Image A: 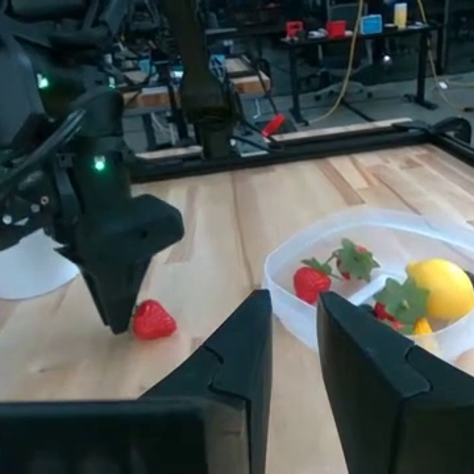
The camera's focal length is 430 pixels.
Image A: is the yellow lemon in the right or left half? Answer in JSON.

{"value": "right"}

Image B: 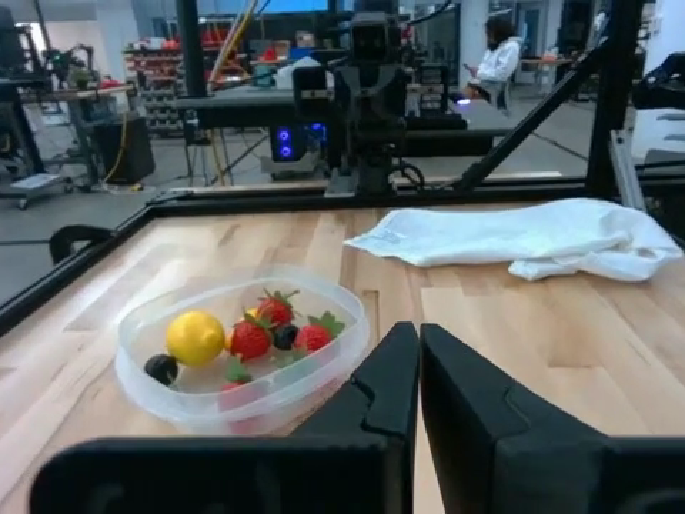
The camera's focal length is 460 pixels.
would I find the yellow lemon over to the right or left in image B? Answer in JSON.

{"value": "left"}

